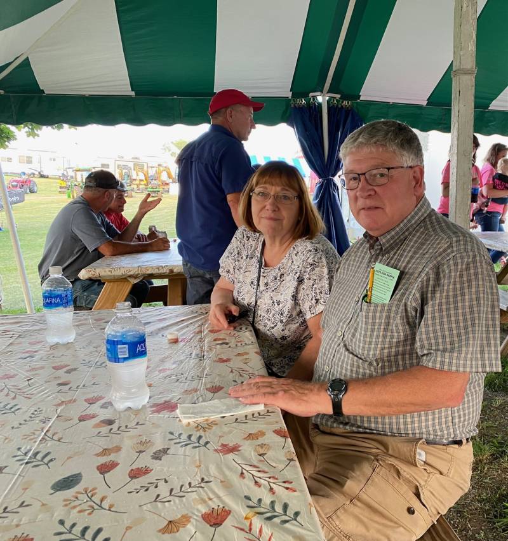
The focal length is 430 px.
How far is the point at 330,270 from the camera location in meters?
1.63

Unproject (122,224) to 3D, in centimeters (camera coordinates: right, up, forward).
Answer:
(-133, 47, 432)

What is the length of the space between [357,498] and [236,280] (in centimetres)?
105

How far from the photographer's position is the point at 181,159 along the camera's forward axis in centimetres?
267

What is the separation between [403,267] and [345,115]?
13.5ft

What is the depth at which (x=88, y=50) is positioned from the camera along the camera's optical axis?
381 cm

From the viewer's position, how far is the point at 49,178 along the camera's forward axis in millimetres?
9641

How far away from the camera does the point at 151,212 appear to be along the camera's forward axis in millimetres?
12477

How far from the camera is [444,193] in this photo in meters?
5.32

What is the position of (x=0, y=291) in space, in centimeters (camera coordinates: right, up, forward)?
(-323, -26, 542)

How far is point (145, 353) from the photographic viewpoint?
1.09 m

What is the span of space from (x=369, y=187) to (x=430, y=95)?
4139 mm

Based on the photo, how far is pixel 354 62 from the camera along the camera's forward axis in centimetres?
432

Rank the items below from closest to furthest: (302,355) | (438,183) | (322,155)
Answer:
(302,355) < (322,155) < (438,183)

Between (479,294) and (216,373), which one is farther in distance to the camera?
(216,373)

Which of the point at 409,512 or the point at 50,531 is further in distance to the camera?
the point at 409,512

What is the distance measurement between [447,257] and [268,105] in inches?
155

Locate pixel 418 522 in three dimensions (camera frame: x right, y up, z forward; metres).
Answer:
(0.42, -0.64, 1.09)

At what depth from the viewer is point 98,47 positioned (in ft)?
12.4

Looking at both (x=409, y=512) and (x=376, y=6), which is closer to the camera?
(x=409, y=512)

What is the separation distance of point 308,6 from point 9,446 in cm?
403

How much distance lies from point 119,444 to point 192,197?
1942mm

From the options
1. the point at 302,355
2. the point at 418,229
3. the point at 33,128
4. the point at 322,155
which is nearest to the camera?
the point at 418,229
